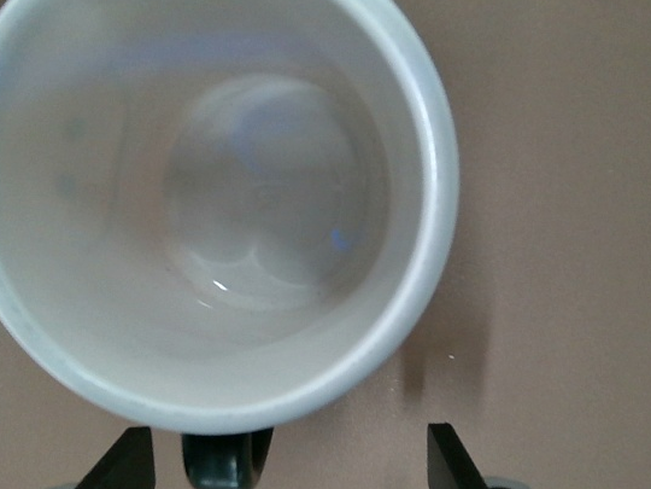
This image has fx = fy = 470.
Teleop question: on the wrist feed, do I drive up or down to aim at the cup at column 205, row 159?
Answer:
up
i need the depth for the cup
Answer in mm.
Answer:
167
how far left-right is the cup relative to the hand
Answer in mm.
Answer:
left 31
